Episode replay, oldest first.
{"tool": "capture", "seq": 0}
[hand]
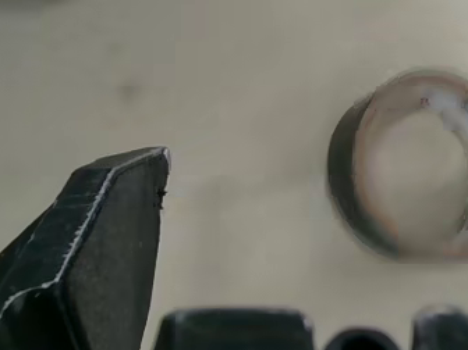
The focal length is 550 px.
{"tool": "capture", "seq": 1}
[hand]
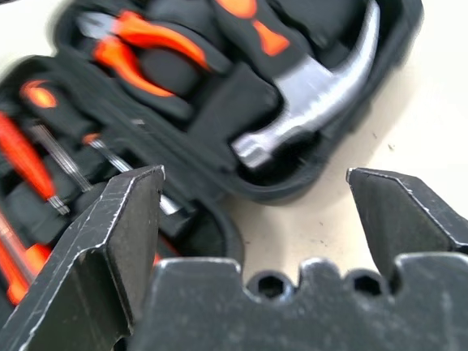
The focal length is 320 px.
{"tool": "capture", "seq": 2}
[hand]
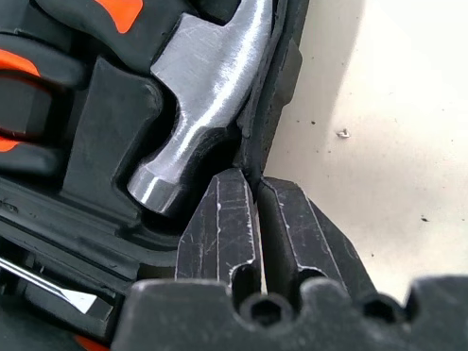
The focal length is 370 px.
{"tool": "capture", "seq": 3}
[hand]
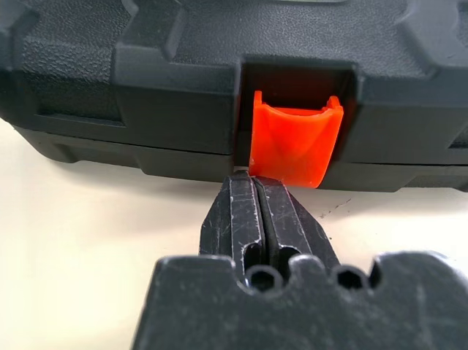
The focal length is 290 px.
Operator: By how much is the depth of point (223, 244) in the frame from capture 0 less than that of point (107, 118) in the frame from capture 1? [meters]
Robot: 0.070 m
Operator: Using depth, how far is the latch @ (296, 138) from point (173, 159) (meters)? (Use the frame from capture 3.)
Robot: 0.048 m
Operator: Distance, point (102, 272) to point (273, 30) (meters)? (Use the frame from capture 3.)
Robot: 0.107 m
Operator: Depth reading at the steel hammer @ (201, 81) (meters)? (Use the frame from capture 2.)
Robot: 0.108 m
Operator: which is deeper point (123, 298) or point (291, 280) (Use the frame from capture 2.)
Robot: point (123, 298)
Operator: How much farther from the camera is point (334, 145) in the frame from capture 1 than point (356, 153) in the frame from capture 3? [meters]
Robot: 0.070 m
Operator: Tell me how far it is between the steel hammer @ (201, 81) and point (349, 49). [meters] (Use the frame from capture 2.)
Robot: 0.057 m
